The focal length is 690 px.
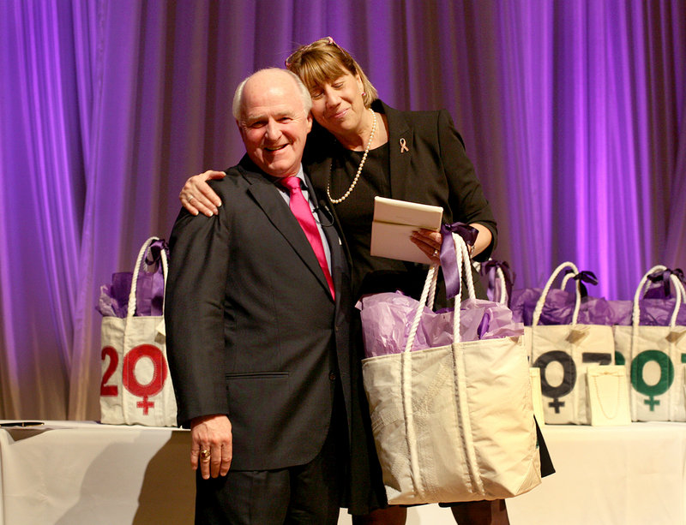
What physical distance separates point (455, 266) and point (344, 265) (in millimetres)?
287

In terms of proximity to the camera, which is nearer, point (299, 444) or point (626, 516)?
point (299, 444)

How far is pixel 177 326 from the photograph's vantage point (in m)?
1.44

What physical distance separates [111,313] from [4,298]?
1317 mm

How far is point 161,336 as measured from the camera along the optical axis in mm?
2439

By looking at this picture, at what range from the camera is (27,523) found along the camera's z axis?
233cm

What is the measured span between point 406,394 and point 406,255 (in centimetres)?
35

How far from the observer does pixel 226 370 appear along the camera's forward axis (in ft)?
4.84

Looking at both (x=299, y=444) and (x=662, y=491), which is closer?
(x=299, y=444)

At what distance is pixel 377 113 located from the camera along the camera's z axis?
197cm

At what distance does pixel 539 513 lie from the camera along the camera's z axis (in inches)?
93.0

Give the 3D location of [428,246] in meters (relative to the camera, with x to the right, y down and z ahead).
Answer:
(0.20, -0.04, 1.62)

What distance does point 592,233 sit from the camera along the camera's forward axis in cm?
372

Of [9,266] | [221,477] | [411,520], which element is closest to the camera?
[221,477]

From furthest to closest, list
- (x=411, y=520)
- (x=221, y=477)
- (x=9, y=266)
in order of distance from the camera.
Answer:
(x=9, y=266) → (x=411, y=520) → (x=221, y=477)

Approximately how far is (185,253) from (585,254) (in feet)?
9.08

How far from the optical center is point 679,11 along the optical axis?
3.84 m

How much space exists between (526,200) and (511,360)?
2.39 meters

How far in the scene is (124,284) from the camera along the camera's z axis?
2566 mm

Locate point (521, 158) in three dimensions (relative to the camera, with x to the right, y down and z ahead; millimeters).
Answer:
(952, -557, 3691)

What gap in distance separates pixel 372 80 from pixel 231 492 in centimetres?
272

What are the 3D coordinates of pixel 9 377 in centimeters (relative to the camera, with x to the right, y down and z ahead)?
(-171, 59, 354)

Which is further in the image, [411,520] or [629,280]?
[629,280]
